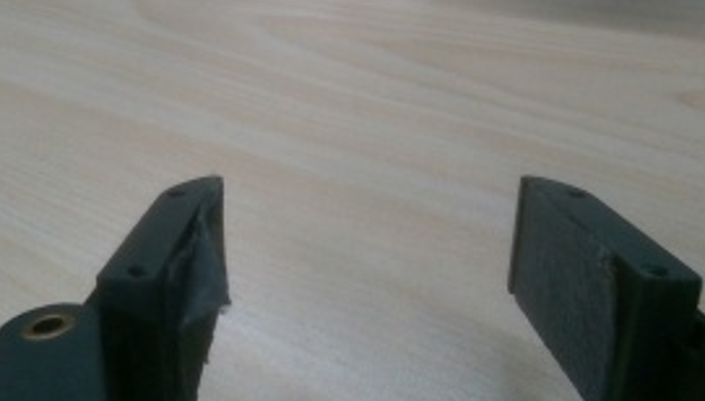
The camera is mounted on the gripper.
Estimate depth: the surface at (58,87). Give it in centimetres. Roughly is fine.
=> 22 centimetres
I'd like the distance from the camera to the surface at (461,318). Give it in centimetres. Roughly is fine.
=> 14 centimetres
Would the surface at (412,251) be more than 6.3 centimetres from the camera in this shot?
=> yes
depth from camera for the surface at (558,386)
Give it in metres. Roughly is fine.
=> 0.13 metres
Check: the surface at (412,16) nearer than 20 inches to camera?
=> yes
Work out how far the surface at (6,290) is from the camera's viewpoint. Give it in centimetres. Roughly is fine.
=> 16 centimetres
